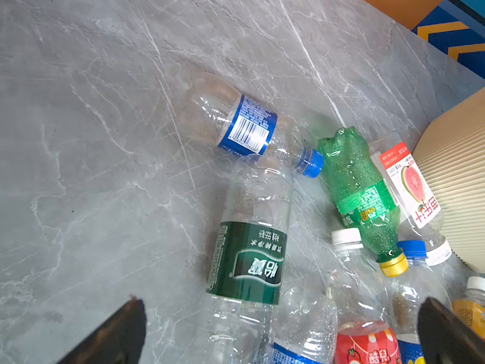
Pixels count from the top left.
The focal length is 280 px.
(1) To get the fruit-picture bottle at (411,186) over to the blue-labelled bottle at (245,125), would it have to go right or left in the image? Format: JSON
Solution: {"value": "left"}
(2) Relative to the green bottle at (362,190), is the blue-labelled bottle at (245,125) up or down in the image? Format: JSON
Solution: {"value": "up"}
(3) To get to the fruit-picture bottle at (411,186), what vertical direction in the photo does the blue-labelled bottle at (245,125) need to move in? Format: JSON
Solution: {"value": "down"}
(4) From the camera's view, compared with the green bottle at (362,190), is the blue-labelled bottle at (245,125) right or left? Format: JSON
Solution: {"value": "left"}
